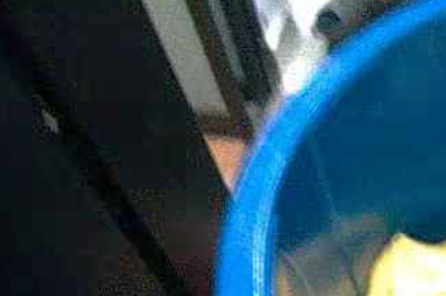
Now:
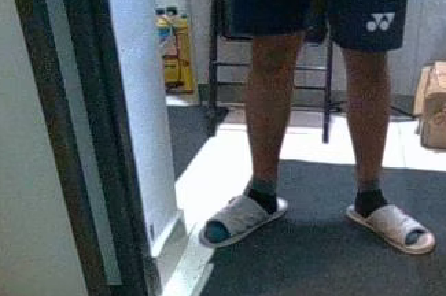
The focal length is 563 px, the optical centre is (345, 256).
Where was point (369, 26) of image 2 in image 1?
out of view
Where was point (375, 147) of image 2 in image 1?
out of view
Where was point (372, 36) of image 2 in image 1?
out of view
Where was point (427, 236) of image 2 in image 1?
out of view
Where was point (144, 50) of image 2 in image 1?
out of view
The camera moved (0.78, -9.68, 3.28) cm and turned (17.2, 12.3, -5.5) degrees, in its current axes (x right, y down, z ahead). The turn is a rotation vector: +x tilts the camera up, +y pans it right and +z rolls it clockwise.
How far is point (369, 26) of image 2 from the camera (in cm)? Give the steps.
Match in image 1: out of view, so can't triangulate
Depth: about 109.6 cm
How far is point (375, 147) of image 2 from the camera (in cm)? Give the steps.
Match in image 1: out of view, so can't triangulate
Depth: about 130.2 cm
